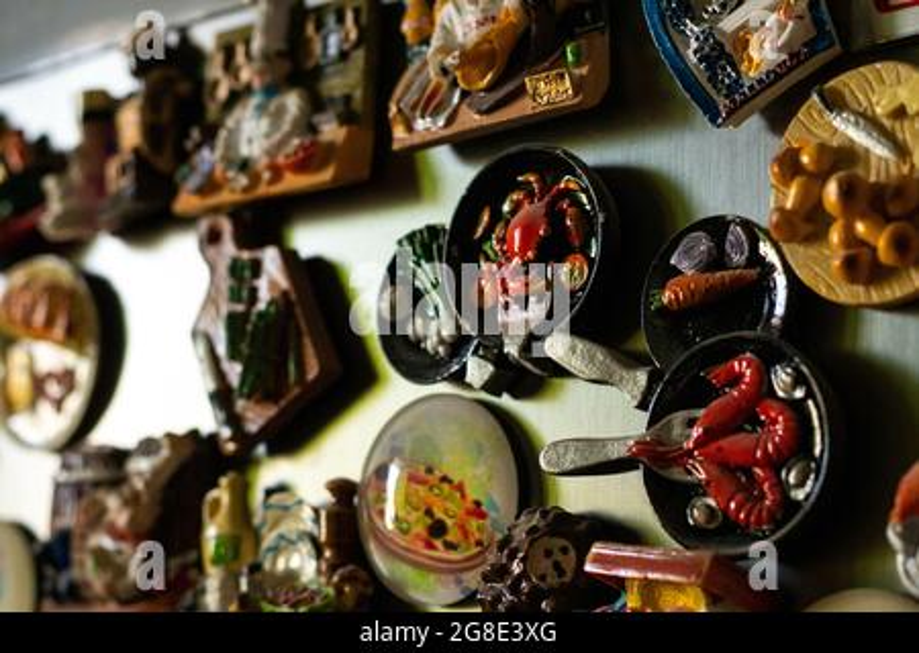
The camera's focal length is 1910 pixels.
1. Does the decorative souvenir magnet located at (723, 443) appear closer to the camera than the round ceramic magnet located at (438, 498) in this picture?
yes
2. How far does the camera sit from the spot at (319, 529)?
17.1 inches
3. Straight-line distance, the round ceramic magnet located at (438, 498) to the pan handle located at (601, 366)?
2.2 inches
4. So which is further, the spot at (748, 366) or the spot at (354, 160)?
the spot at (354, 160)
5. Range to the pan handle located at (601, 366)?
14.9 inches
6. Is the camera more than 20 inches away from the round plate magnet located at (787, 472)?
no
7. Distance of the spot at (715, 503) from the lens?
14.1 inches
